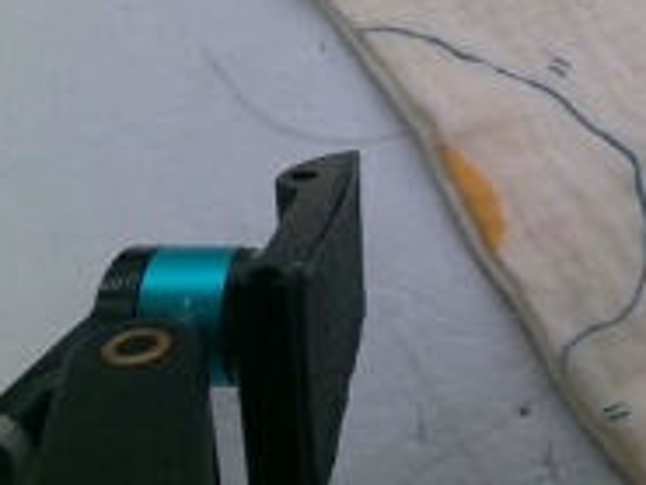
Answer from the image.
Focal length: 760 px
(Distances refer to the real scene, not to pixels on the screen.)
The direct distance between point 5,242 and point 263,340 works out to 0.08 m.
Along the camera's viewing axis, point 595,64 is 0.16 m out.
Ranking point 15,81 and point 309,239 by depth, the farther comes out as point 15,81.
From the camera, point 99,256 is more distant than point 120,343 by 0.06 m.
The camera depth at point 263,340 is 0.07 m.
